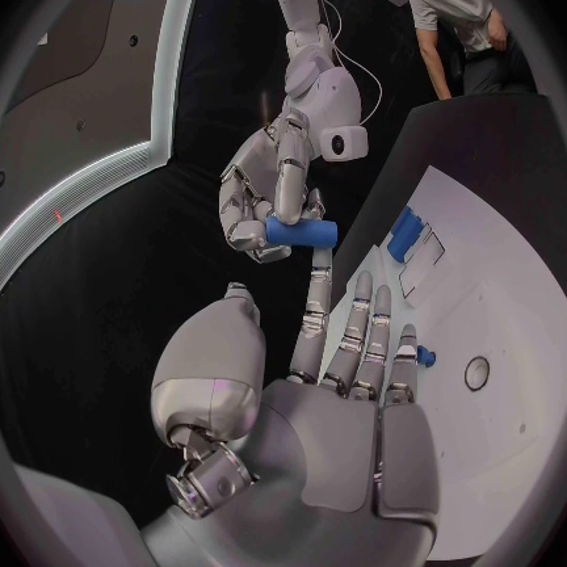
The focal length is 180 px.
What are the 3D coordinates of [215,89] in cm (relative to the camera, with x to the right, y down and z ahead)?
(-50.1, -116.0, 98.2)

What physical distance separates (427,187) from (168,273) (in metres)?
1.067

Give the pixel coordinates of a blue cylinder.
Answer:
(299, 232)

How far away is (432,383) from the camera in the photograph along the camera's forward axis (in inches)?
4.48

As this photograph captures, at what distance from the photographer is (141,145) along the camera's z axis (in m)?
1.050

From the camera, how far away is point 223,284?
92.9 cm

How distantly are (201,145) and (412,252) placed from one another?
5.455ft

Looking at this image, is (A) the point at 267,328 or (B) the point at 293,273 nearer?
(A) the point at 267,328

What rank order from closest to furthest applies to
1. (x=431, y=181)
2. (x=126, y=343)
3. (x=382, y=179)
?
(x=431, y=181), (x=382, y=179), (x=126, y=343)

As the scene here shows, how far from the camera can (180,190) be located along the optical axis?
1.233m

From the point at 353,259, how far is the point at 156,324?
0.841 meters

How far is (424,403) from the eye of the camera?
0.112 m

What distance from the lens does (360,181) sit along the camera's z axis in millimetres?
975

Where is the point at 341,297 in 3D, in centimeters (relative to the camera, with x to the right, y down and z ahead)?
(14.7, 2.8, 43.7)

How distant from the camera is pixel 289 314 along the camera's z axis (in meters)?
0.955

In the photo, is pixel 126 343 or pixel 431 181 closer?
pixel 431 181

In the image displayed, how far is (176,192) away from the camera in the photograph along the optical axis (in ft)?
3.970

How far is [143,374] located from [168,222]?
2.632ft
